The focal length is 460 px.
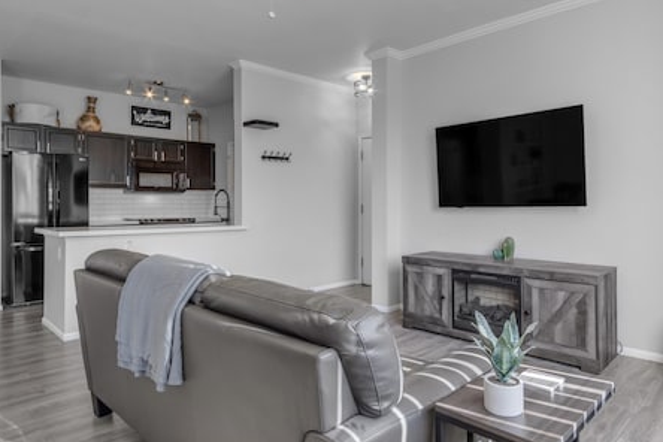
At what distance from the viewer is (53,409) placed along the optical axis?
8.80 ft

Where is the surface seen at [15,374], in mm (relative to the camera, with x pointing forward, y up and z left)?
(3251, -1028, 2129)

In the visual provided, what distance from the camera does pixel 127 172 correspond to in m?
6.37

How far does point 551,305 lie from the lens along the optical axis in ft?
10.5

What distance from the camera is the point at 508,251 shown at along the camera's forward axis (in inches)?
148

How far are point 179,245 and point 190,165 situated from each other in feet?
8.57

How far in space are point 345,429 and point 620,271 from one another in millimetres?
2992

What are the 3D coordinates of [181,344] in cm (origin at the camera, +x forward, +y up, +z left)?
(165, -43, 52)

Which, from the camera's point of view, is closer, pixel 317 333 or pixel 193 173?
pixel 317 333

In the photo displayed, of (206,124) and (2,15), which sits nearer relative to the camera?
(2,15)

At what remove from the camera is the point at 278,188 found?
214 inches

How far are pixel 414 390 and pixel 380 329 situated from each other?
30 cm

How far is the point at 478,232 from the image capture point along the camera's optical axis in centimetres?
414

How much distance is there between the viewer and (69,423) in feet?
8.25

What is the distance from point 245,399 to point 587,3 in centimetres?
371

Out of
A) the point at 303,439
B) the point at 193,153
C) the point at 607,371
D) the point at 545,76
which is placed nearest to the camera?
the point at 303,439

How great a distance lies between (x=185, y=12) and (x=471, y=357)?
139 inches

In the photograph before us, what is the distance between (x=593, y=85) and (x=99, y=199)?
6.09 meters

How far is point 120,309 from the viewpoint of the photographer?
196cm

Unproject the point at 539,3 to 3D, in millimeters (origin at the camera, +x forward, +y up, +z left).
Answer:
(3487, 1743, -1672)

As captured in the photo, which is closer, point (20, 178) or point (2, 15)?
point (2, 15)

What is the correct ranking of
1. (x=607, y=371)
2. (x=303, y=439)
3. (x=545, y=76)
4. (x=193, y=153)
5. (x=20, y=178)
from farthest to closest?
(x=193, y=153) → (x=20, y=178) → (x=545, y=76) → (x=607, y=371) → (x=303, y=439)

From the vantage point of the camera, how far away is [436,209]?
4.49 metres
